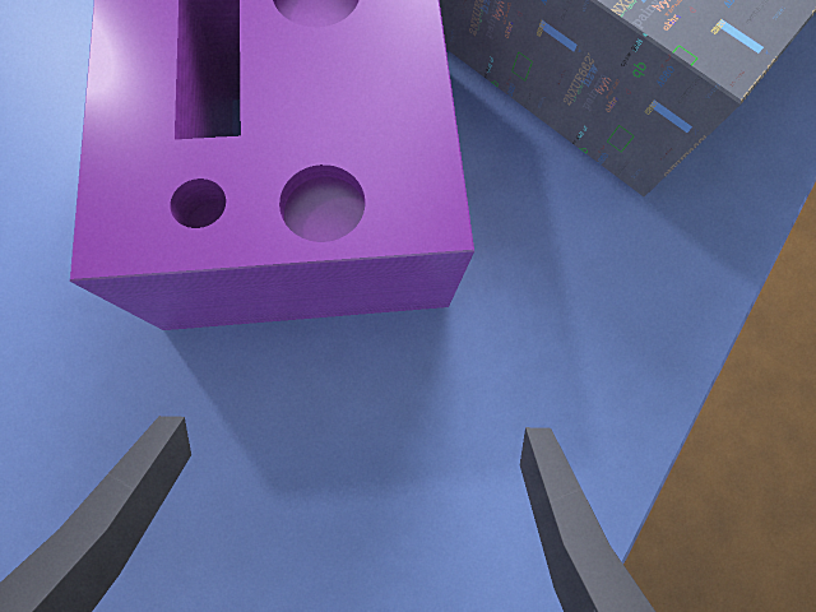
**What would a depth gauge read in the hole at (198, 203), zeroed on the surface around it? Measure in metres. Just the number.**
0.015

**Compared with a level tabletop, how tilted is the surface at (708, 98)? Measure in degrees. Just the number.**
90

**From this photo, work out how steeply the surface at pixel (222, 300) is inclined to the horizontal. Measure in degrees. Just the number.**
90

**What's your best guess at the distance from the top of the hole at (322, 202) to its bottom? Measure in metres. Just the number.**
0.007

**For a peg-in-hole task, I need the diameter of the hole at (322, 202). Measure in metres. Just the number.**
0.026

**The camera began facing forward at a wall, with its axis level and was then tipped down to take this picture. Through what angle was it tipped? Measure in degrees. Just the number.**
74

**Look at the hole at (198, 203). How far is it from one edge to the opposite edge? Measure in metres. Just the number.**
0.016

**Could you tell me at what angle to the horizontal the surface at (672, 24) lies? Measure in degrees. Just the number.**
0

